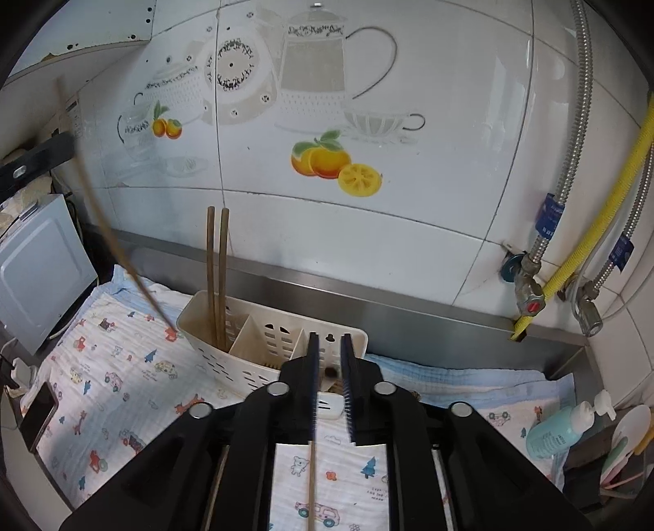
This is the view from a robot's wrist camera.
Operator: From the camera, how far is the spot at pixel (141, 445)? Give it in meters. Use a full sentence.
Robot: The range from the camera to the spot at pixel (141, 445) is 0.222 meters.
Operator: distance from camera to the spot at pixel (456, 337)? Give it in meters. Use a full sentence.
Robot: The distance between the lens and the spot at pixel (456, 337) is 0.317 meters.
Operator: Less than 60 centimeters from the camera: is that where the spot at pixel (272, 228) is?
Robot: Yes
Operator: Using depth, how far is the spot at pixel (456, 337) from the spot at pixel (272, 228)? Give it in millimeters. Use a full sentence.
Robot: Going straight from the spot at pixel (456, 337) to the spot at pixel (272, 228) covers 295 millimeters.
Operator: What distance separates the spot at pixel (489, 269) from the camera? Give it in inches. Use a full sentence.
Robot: In this image, the depth of the spot at pixel (489, 269) is roughly 10.5 inches.
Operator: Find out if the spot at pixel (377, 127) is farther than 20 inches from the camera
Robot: No
